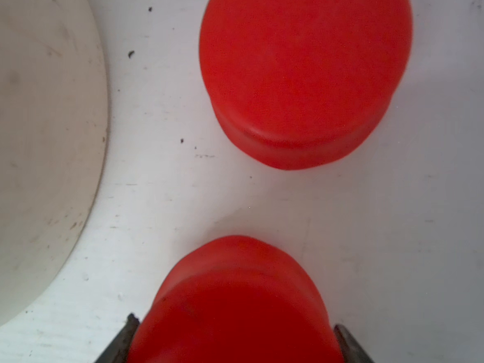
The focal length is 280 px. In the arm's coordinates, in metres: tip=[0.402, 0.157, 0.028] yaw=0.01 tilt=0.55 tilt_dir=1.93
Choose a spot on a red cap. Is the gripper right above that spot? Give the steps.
Red cap: at (306, 26)
Going straight down, the gripper lands at: (247, 316)
Error right in the image ≈ 0.023 m
Error up in the image ≈ 0.094 m
Image right, in the arm's axes = (cos(yaw), sin(yaw)) = (cos(0.01), sin(0.01)) = (1.000, 0.010)
Image up, in the arm's axes = (-sin(yaw), cos(yaw)) = (-0.010, 1.000)
Move = error right · image right + error up · image up = 0.023 · (1.000, 0.010) + 0.094 · (-0.010, 1.000) = (0.022, 0.094) m
Goal = tip + move = (0.402, 0.157) + (0.022, 0.094) = (0.424, 0.251) m
Distance to move = √(0.022² + 0.094²) = 0.097 m
Lined up (within 0.02 m)? 0.097 ≥ 0.02, so no
